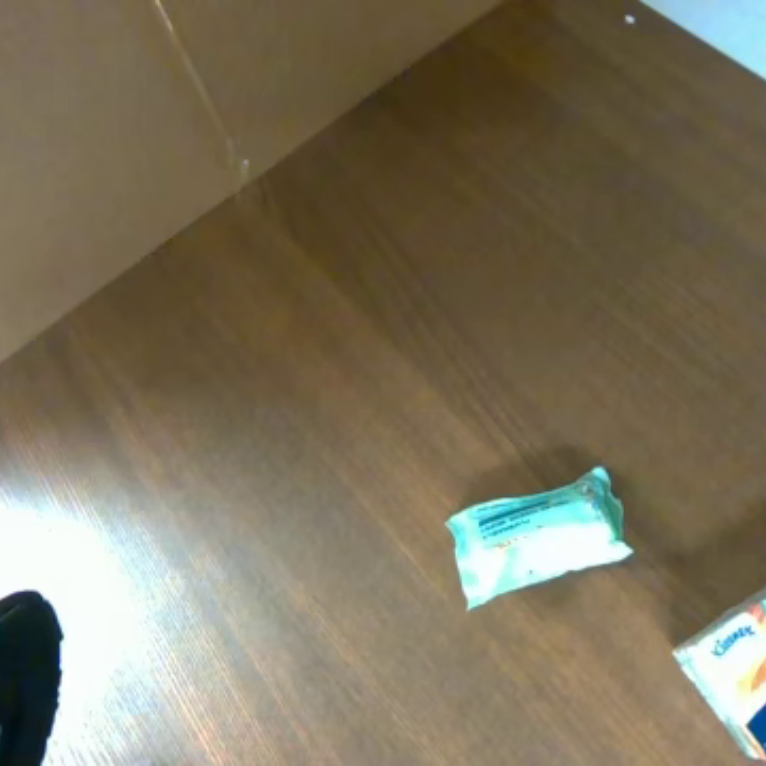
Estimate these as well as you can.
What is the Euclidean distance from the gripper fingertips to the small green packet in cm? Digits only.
37
